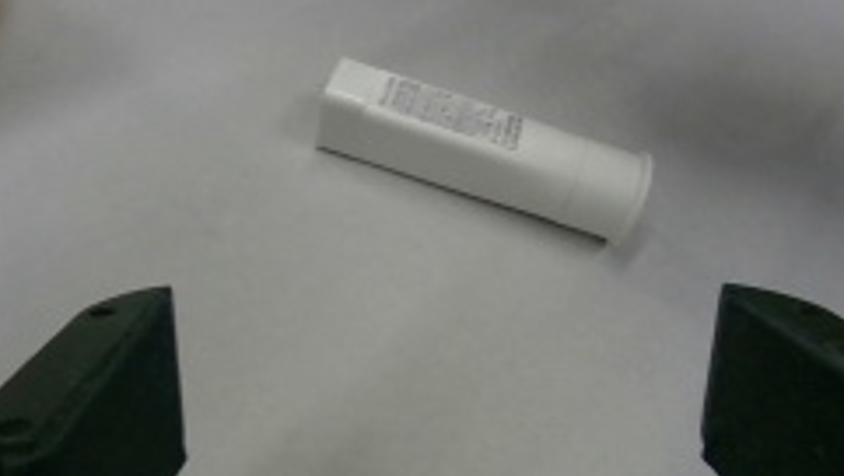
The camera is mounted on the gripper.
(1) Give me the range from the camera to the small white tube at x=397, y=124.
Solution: around 0.205 metres
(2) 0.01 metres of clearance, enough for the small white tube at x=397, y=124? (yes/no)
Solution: no
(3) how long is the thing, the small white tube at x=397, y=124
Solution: around 0.091 metres
